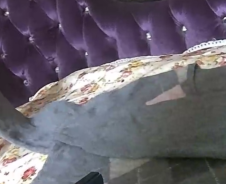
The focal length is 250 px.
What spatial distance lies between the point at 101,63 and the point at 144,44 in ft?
0.433

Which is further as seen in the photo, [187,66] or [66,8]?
[66,8]

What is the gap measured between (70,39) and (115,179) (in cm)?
53.2

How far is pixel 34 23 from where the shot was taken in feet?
2.307

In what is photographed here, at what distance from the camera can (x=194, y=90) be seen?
322mm

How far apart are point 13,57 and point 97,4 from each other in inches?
11.59

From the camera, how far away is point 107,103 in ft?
1.295

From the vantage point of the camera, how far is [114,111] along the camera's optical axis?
362 mm

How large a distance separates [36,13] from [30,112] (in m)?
0.299

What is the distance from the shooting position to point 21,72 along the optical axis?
738 millimetres

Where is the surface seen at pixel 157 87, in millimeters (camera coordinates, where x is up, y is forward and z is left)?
(6, 374, -64)

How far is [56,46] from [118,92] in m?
0.365

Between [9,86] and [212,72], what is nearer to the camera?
[212,72]

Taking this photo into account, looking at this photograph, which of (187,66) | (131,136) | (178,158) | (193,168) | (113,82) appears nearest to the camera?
(193,168)

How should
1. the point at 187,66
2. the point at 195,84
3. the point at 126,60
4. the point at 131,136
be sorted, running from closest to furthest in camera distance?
the point at 131,136 → the point at 195,84 → the point at 187,66 → the point at 126,60

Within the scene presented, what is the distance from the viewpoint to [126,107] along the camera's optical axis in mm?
356

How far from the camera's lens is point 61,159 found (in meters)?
0.298

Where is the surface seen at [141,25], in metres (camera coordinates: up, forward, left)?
(0.154, 0.586, -0.061)

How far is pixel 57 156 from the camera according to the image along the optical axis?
308 millimetres

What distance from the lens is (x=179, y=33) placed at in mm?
532

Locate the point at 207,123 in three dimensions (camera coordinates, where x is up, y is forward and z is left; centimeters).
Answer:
(-3.1, 24.2, -9.3)

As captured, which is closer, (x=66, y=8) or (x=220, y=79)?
(x=220, y=79)

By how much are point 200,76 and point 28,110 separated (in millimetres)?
398
